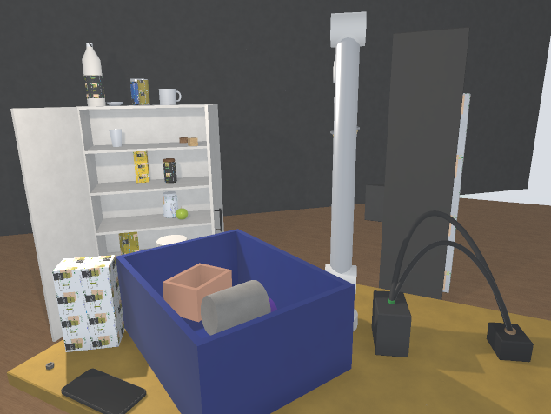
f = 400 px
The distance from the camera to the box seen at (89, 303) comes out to 78.7 centimeters.
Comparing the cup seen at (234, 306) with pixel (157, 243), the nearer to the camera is the cup seen at (234, 306).
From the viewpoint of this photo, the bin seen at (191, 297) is 69.3 centimeters away.
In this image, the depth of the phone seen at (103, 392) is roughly 68.0 centimeters.
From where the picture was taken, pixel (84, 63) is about 204.0 centimeters away.
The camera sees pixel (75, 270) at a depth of 76.6 centimeters.
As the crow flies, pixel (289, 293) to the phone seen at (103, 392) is 38.7 centimeters.
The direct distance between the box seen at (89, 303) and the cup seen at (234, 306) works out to 34.6 centimeters.
